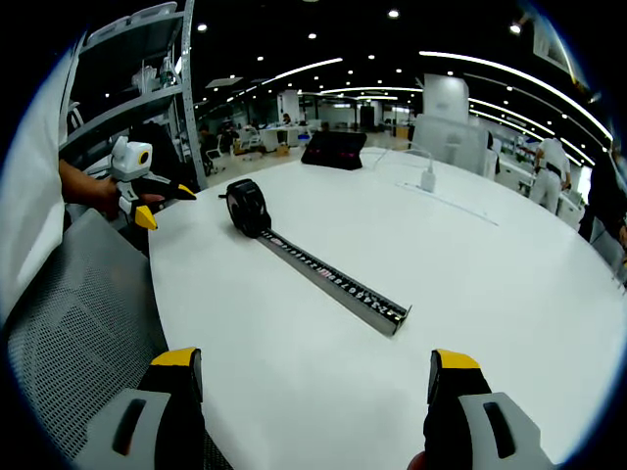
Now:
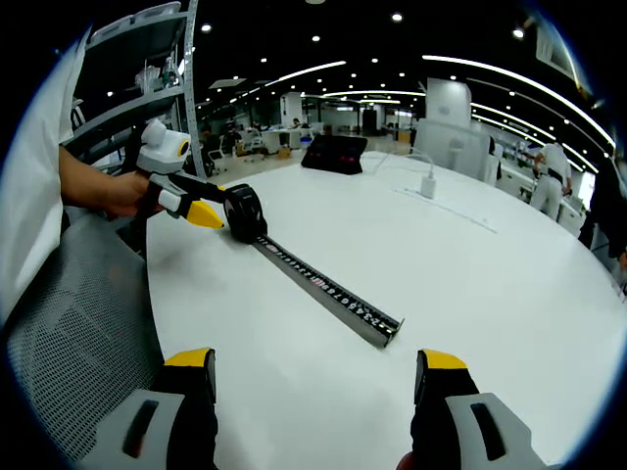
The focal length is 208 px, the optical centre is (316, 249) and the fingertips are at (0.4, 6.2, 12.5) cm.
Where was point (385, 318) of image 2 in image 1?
[393, 306]
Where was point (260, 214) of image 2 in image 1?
[263, 209]
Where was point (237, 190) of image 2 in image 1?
[240, 185]
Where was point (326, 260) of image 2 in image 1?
[331, 252]
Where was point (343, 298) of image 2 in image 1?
[350, 287]
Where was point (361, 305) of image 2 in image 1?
[368, 294]
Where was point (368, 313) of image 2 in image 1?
[376, 302]
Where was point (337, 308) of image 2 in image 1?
[345, 298]
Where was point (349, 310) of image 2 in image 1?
[356, 299]
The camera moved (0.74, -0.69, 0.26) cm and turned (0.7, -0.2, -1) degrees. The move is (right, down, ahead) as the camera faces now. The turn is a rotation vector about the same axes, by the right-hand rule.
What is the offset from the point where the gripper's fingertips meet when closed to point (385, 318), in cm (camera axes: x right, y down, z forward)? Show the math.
In image 1: (393, 306)
Lens distortion: small
Corrected for the turn = (393, 306) rotated by (-0.7, 0.2, 1) degrees = (393, 310)
Disparity in x = 393 - 385 = 8 px, too small to triangulate
Depth by eye ≈ 17.9 cm
Right of the camera ≈ 6.5 cm
Down from the camera ≈ 6.5 cm
From the fingertips = (right, down, depth) - fingertips = (6.5, 6.5, 17.9) - (0.4, 6.2, 12.5) = (6.1, 0.3, 5.4) cm
Would the fingertips close on that exact spot? no
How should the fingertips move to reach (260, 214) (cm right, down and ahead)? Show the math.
In image 1: (263, 209)
Lens distortion: small
Corrected for the turn = (263, 209) rotated by (-0.7, 0.2, 1) degrees = (265, 211)
Disparity in x = 265 - 260 = 5 px, too small to triangulate
Depth by eye ≈ 30.6 cm
Right of the camera ≈ -8.6 cm
Down from the camera ≈ -5.3 cm
From the fingertips = (right, down, depth) - fingertips = (-8.6, -5.3, 30.6) - (0.4, 6.2, 12.5) = (-9.0, -11.5, 18.1) cm
Would the fingertips close on that exact spot? no
